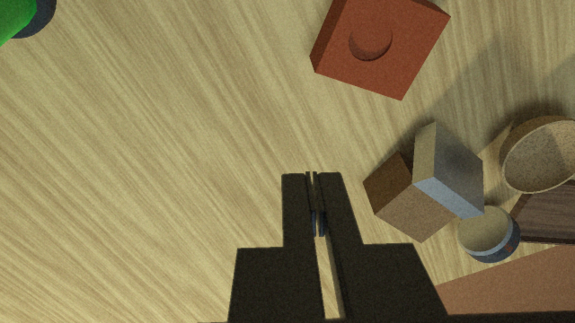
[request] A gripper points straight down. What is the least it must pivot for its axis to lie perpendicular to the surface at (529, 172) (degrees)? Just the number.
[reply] 54
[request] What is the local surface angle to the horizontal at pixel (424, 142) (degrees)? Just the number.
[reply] 90
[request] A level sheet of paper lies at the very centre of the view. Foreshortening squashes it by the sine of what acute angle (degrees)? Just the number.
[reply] 54
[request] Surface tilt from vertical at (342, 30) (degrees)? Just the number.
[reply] 90
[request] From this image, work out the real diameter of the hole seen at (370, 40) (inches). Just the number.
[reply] 1.8
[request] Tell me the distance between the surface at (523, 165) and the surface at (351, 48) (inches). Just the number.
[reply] 13.3
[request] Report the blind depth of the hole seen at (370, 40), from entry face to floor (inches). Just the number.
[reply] 0.2
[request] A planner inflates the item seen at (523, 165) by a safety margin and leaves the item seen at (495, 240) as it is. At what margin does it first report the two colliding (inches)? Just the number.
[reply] 1.8
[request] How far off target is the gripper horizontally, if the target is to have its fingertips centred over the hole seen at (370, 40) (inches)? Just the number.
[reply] 4.9
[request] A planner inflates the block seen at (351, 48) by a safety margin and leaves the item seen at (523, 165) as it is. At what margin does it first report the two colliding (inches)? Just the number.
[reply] 6.8
